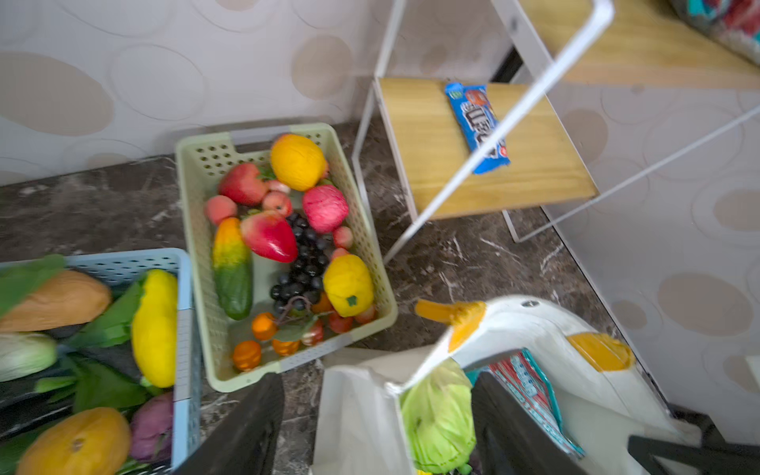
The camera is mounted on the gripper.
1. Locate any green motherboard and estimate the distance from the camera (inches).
Not in view
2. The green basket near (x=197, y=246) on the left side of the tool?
Yes
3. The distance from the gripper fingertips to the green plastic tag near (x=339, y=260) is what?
Green plastic tag not found
